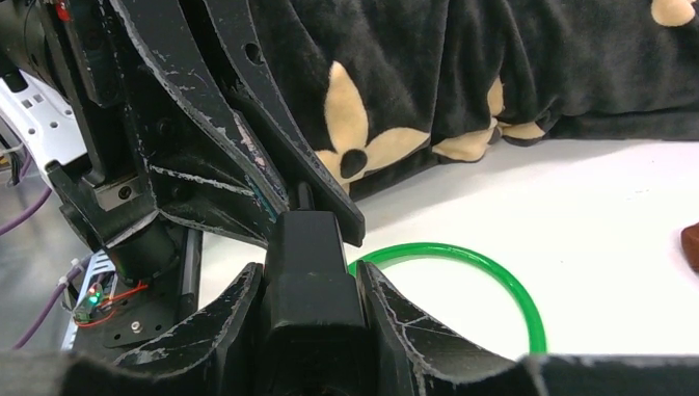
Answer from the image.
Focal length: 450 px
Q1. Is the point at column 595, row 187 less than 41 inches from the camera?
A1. yes

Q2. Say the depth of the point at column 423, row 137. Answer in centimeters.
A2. approx. 45.8 centimeters

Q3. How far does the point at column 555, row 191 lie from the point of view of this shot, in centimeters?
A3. approx. 48.6 centimeters

